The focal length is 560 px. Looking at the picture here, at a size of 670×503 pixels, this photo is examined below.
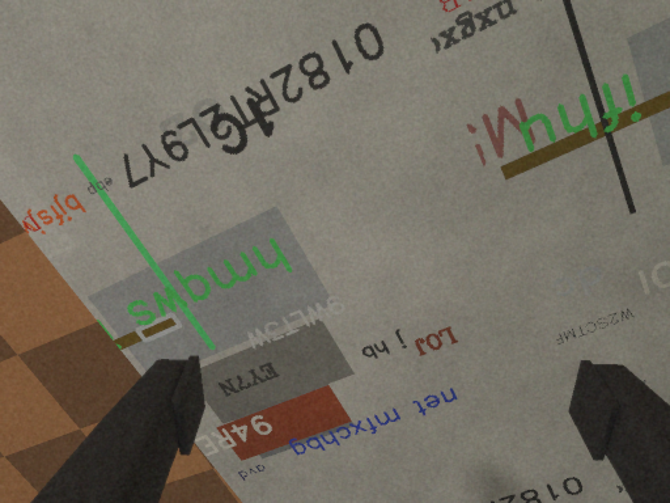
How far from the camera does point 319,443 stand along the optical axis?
215 millimetres

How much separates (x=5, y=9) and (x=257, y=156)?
3.07 inches

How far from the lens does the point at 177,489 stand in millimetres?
230

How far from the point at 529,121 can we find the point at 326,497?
164 mm

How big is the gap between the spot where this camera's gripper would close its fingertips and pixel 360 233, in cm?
6.8

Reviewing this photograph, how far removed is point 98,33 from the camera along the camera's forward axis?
0.506 ft

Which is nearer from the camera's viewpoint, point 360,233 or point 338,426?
point 360,233

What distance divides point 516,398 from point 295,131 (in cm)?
12.3

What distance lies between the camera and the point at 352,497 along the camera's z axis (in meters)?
0.227

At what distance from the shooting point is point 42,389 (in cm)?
21.1

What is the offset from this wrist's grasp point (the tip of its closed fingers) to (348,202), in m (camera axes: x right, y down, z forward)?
(-0.007, -0.043, 0.055)

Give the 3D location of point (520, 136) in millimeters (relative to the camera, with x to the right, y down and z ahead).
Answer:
(53, -33, 161)

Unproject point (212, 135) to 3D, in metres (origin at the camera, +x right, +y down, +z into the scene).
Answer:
(-0.036, -0.034, 0.165)

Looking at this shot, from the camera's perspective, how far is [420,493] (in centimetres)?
22.4

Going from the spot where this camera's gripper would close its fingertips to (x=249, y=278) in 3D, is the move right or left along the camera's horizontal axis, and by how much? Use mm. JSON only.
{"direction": "left", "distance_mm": 39}

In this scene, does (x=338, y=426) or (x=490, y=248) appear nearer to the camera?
(x=490, y=248)

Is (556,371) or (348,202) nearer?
(348,202)

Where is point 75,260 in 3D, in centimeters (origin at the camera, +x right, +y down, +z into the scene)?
(-8.6, 0.3, 18.6)

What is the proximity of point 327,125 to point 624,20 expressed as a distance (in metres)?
0.083

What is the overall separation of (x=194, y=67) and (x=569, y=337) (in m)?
0.147

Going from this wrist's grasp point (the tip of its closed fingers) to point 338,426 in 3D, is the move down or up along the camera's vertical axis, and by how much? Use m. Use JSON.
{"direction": "down", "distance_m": 0.039}

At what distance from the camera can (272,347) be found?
0.197 meters

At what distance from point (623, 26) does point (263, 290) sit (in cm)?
12.9

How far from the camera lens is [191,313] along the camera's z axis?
19.2 cm

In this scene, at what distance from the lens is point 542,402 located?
7.93 inches
